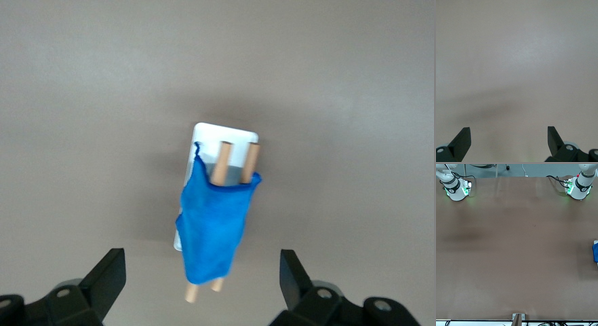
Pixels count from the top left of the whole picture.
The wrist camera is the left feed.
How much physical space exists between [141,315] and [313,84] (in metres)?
0.552

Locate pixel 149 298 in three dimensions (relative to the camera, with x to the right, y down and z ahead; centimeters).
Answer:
(-13.9, 26.6, 52.3)

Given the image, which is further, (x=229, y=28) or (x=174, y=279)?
(x=174, y=279)

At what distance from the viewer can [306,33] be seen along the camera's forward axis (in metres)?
0.419

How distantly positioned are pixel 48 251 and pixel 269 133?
0.449 metres

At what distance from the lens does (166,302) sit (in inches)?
20.82

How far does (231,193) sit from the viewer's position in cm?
33.5

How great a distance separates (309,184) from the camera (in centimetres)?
49.1

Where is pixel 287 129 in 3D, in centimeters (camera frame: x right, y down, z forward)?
(11.9, -6.3, 45.9)

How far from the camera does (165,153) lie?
44.7cm

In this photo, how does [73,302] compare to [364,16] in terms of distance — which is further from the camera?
[364,16]

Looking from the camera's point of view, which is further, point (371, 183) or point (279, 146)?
point (371, 183)

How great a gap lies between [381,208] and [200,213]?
390 mm

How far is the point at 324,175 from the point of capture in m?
0.490

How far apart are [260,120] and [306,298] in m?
0.372

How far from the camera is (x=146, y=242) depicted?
48.8cm

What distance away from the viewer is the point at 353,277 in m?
0.562
